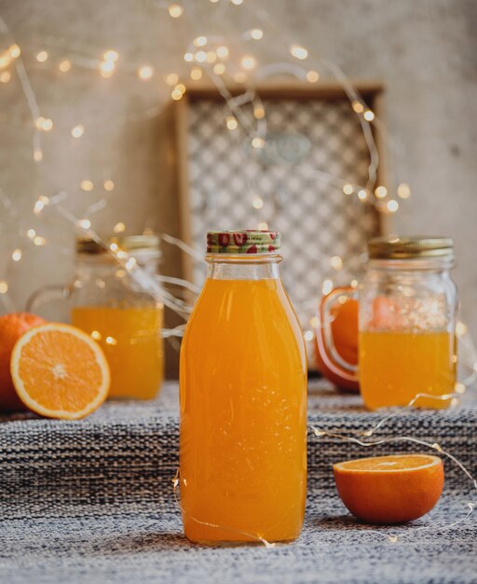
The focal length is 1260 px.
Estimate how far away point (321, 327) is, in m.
1.141
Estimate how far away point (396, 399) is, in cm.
104.5
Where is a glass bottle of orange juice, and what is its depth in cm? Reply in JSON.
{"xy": [244, 399], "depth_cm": 84.8}
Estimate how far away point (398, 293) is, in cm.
106.3
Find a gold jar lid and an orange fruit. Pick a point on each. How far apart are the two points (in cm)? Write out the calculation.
Gold jar lid: at (410, 247), depth ≈ 103.2 cm
Orange fruit: at (389, 486), depth ≈ 90.4 cm
Difference in the image plane ≈ 17.8 cm
Depth difference = 103.2 - 90.4 = 12.8 cm
Total distance = √(difference in the image plane² + depth difference²) = √(17.8² + 12.8²) = 21.9 cm
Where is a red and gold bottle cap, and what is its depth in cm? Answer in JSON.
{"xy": [243, 242], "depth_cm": 83.0}
